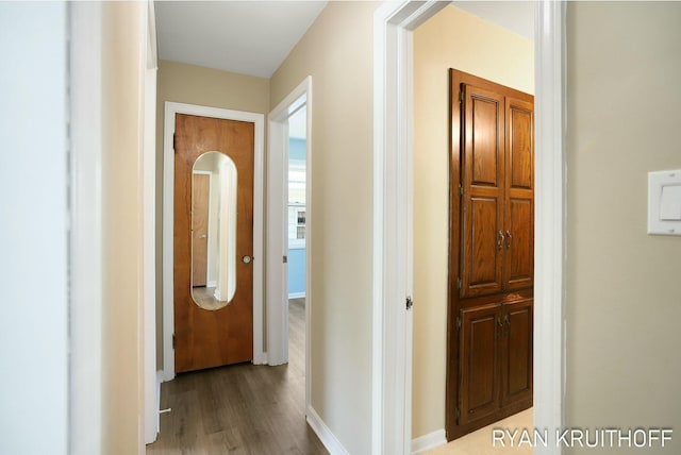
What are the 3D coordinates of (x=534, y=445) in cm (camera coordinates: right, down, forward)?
(50, 57, 84)

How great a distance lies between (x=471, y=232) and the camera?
204 cm

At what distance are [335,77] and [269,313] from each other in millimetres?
2160

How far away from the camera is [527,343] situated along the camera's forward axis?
2293mm

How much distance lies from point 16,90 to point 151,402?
7.03 ft

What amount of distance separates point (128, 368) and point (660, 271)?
110 cm

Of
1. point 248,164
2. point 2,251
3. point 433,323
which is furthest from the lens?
point 248,164

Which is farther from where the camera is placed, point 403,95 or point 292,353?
point 292,353

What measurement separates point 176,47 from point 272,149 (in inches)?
41.9

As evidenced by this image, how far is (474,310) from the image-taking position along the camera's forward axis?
2.06 meters

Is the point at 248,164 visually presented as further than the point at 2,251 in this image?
Yes

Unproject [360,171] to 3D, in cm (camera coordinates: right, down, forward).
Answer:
(10, -29, 167)

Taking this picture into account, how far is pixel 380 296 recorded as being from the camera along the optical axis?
1481mm

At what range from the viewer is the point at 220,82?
9.62 ft

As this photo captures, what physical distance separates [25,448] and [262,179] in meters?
2.89

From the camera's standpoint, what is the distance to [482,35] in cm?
212

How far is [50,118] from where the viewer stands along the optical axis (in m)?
0.31

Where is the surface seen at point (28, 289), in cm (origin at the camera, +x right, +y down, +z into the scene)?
(-29, 6, 31)

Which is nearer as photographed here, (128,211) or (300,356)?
(128,211)

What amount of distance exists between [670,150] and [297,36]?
232cm

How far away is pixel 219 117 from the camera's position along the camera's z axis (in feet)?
9.60

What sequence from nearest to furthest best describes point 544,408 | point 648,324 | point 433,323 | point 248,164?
point 648,324 < point 544,408 < point 433,323 < point 248,164

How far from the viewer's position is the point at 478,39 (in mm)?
2107
